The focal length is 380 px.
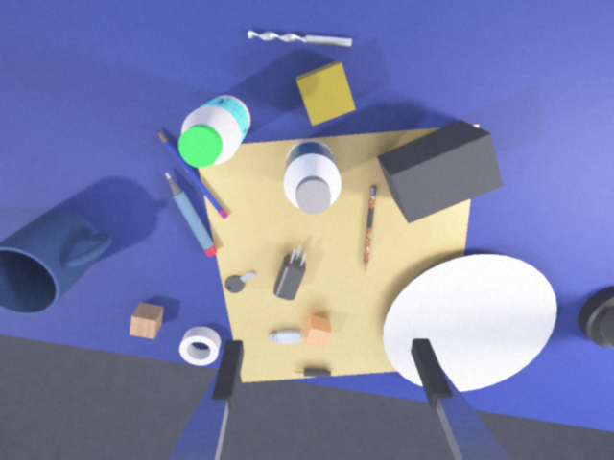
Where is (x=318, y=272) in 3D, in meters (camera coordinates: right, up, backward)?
(0.014, -0.053, -0.476)

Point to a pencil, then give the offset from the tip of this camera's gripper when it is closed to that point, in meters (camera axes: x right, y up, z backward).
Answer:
[369,225], offset (0.065, 0.048, -0.299)

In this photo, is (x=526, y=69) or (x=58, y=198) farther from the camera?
(x=58, y=198)

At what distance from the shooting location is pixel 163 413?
1.747m

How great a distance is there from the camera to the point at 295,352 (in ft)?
1.742

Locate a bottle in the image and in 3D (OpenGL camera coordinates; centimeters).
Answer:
(311,176), at (0.4, 4.4, -32.1)

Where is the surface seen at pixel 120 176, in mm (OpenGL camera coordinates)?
(-204, 58, -420)

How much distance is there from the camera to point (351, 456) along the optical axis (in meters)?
1.905

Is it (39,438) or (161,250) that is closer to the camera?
(161,250)

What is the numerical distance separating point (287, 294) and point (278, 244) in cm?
6.0

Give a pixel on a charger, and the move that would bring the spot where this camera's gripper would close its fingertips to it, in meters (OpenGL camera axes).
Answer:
[290,276], offset (-0.027, -0.010, -0.299)

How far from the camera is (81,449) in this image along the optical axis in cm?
184.2

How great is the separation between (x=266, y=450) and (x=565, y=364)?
1.688 metres

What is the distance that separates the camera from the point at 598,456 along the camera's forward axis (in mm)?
1946

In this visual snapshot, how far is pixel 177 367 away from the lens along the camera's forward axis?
5.349ft

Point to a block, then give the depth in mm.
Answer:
[325, 92], 346 mm

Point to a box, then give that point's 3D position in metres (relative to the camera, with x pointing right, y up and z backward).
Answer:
(440, 170), at (0.122, 0.055, -0.350)

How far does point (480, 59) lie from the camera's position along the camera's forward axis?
1.236 ft

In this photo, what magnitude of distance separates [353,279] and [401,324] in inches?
3.57

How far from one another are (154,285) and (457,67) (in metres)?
0.421

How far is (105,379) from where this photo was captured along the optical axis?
1.650 metres

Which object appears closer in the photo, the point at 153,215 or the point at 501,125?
the point at 501,125
